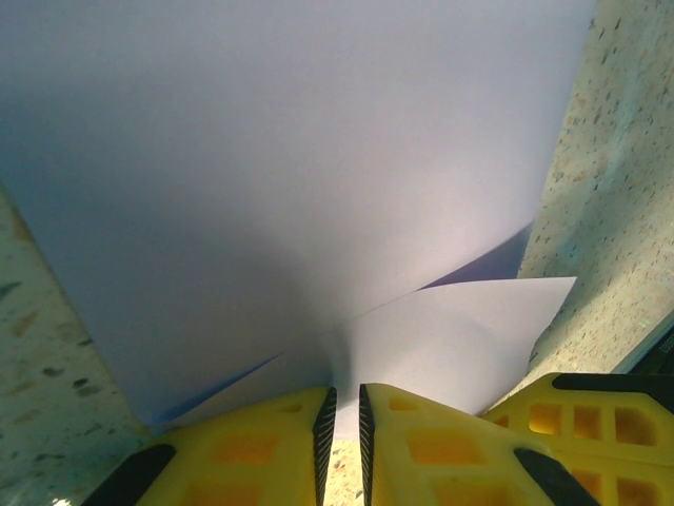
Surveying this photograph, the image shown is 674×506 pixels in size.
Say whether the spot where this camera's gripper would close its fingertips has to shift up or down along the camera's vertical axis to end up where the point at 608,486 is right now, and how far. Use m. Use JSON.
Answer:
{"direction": "down", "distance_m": 0.030}

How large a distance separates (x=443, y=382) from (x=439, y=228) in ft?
0.181

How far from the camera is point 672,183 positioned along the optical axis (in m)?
0.176

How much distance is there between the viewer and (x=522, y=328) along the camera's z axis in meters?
0.142

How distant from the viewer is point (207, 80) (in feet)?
0.163

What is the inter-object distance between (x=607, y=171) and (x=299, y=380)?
0.117 meters

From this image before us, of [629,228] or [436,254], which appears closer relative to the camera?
[436,254]

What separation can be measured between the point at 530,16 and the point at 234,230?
0.069 meters

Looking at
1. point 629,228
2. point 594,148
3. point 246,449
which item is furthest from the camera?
point 629,228

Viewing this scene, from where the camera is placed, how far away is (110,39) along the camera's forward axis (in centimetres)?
4.2

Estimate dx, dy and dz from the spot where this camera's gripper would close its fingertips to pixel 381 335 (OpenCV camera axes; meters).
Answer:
(0.009, -0.015, 0.000)

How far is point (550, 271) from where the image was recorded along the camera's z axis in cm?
13.7

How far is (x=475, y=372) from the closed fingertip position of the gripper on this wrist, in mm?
59

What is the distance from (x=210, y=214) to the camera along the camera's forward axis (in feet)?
0.189

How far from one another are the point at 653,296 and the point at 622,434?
170 mm

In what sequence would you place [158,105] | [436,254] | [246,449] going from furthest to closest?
[436,254] → [246,449] → [158,105]

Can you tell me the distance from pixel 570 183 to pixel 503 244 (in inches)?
1.18

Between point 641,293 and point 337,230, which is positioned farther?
point 641,293

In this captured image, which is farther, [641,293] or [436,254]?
[641,293]

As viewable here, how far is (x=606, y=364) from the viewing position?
251mm

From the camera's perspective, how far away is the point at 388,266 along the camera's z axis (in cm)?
8.5

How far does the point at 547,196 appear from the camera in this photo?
11.3 centimetres

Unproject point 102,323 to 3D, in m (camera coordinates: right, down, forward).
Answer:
(-0.032, 0.010, 0.055)

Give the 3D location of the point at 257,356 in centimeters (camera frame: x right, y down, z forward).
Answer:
(-1.4, 1.9, 7.5)

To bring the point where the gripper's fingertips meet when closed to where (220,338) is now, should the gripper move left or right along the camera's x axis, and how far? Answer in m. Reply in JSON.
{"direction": "left", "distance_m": 0.021}

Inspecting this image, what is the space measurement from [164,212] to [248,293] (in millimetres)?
20

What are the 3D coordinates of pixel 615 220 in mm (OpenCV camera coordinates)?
(105, -12, 154)
